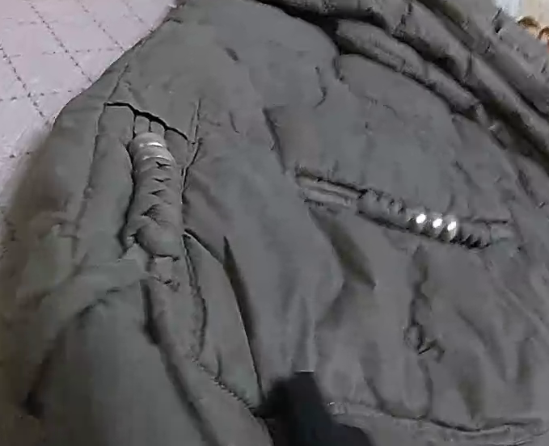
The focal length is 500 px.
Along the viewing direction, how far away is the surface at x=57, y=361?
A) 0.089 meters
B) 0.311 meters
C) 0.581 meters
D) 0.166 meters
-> A) 0.089 meters
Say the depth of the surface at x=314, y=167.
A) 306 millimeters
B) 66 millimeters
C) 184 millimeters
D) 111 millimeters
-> C) 184 millimeters
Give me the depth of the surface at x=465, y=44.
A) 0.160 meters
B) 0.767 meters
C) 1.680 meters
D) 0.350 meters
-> D) 0.350 meters
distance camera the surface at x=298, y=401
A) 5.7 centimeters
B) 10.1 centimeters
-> B) 10.1 centimeters
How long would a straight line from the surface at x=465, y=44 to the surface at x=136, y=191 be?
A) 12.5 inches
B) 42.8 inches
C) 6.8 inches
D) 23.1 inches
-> A) 12.5 inches
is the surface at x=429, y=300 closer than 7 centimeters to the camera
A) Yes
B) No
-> B) No
